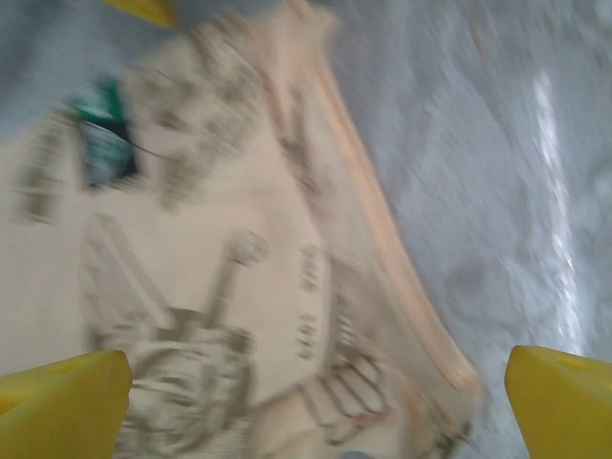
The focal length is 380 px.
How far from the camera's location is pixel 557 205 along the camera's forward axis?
163 millimetres

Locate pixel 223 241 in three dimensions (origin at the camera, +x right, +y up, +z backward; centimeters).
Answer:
(-4.6, -0.6, -20.0)

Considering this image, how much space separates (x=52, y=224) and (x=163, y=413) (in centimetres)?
13.6

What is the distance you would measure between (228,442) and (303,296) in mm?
81

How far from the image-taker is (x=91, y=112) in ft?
0.779

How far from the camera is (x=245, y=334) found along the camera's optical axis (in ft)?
0.621

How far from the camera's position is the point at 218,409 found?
187 millimetres

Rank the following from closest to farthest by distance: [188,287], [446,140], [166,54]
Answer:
[446,140], [188,287], [166,54]

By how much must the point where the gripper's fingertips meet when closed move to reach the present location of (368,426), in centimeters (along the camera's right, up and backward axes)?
(2.5, -5.3, -7.5)

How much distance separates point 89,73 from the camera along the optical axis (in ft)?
0.799

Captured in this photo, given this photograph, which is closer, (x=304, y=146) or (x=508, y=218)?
(x=508, y=218)

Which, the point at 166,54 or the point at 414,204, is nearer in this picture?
the point at 414,204

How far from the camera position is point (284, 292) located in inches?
7.38

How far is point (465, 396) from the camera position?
0.160 metres

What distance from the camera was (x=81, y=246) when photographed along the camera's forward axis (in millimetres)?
223

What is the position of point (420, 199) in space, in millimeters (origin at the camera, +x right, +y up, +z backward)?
(52, 15, -178)

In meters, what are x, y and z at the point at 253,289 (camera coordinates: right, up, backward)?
(-0.029, -0.030, -0.192)

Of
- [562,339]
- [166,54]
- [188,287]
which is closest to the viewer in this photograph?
[562,339]

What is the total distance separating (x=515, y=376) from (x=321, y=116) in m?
0.150

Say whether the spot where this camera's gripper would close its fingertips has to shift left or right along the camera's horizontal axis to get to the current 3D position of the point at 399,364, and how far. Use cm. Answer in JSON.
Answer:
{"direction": "right", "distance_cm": 3.9}

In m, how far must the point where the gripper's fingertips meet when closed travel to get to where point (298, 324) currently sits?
0.091

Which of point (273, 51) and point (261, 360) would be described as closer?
point (261, 360)

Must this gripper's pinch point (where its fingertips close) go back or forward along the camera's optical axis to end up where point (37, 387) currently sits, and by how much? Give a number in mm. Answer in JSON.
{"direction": "back", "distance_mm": 21}

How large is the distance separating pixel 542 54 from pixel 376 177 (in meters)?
0.096

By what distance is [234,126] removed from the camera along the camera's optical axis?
0.685 ft

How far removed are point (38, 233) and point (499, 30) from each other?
28.6 centimetres

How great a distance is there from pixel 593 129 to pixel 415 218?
8.6 centimetres
